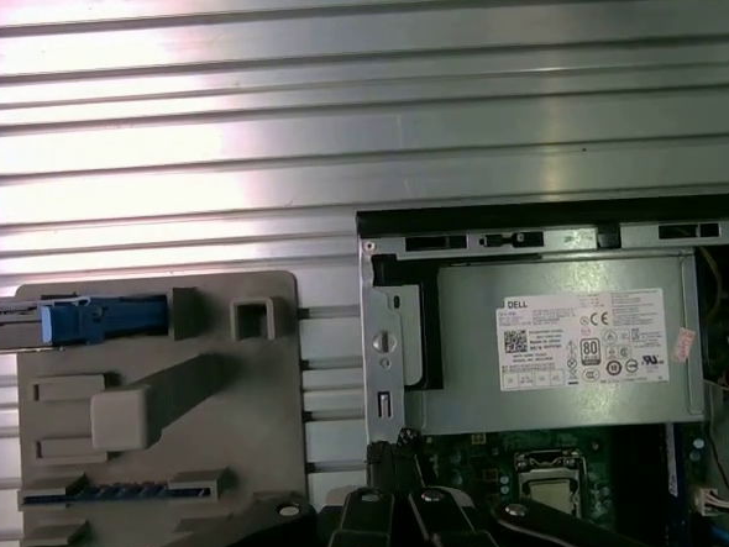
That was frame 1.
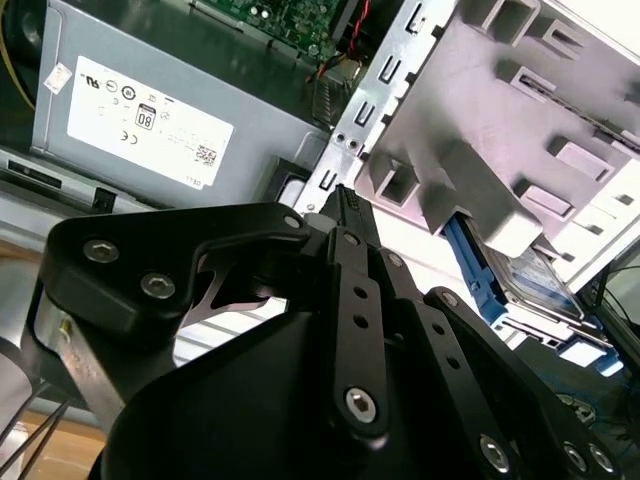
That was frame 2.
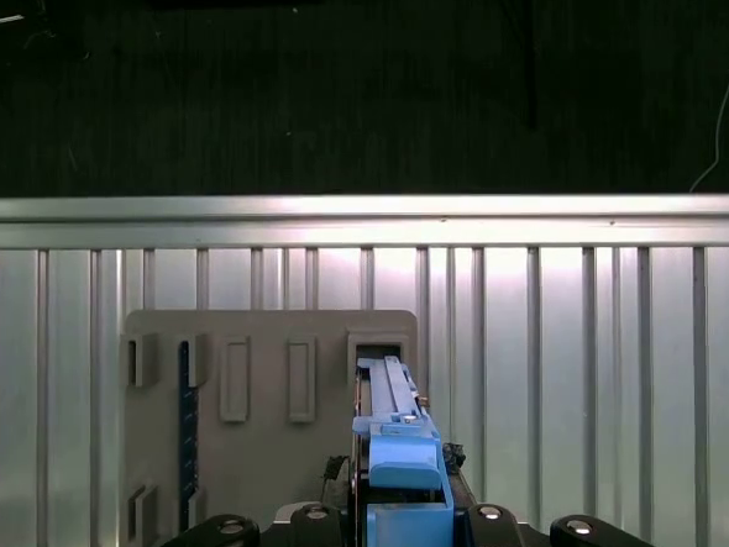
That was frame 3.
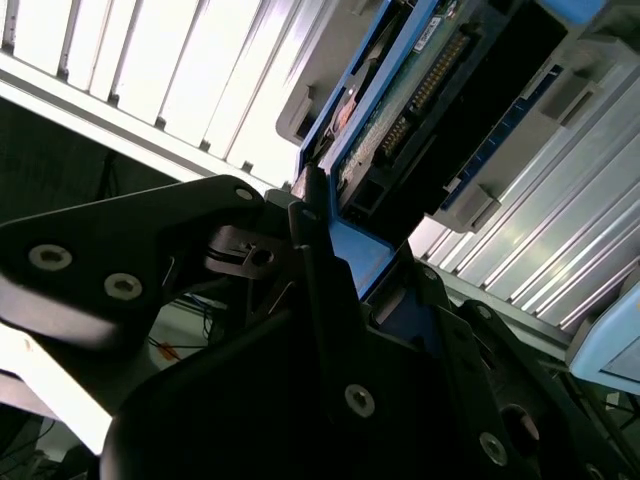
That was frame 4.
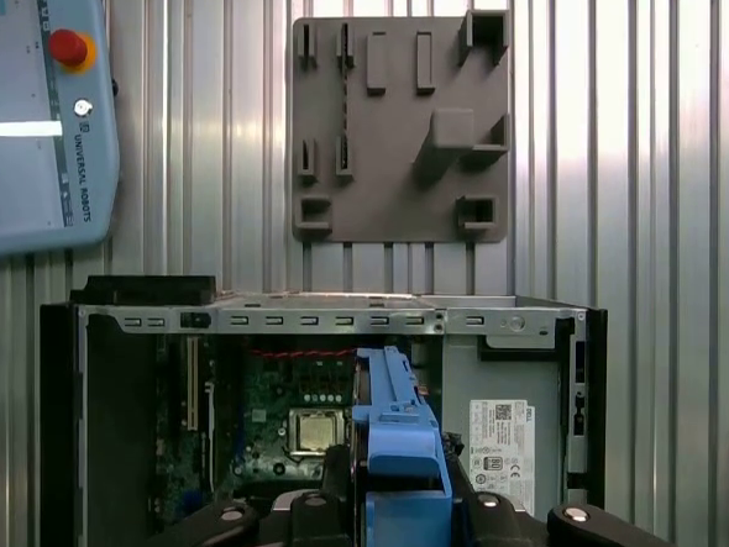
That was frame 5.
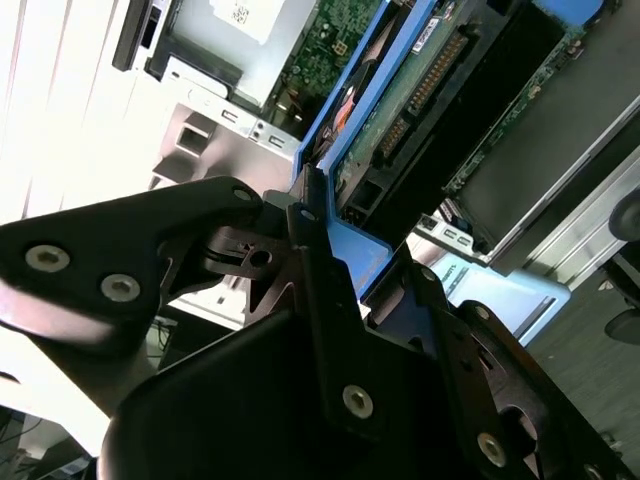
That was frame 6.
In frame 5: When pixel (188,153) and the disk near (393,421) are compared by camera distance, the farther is pixel (188,153).
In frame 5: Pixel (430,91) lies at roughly 463 mm from the camera.
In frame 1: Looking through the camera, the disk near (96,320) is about 249 mm away.
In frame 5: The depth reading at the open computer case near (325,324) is 306 mm.
